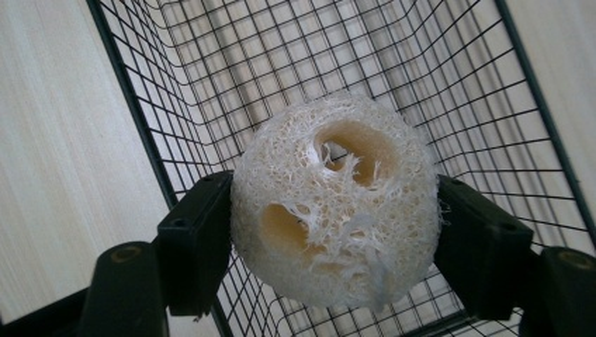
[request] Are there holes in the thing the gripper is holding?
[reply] Yes, there are.
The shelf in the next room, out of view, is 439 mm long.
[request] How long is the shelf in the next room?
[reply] The shelf in the next room is 439 mm long.
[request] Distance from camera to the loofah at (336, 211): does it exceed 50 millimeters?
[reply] Yep.
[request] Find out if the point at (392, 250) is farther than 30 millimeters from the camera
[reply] Yep.
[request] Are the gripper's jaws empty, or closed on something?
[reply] The jaws are closed on a pale, round, fibrous object.
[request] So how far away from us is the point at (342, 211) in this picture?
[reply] It's 69 millimeters away.
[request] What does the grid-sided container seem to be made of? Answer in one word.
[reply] Metal
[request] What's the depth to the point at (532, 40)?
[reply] I'd say 190 millimeters.
